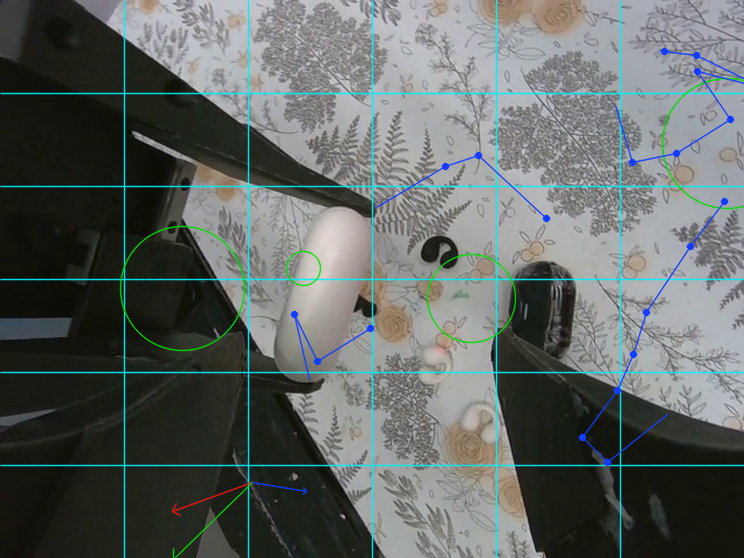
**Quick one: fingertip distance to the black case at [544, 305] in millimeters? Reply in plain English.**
The distance from the fingertips to the black case at [544, 305] is 172 millimetres.

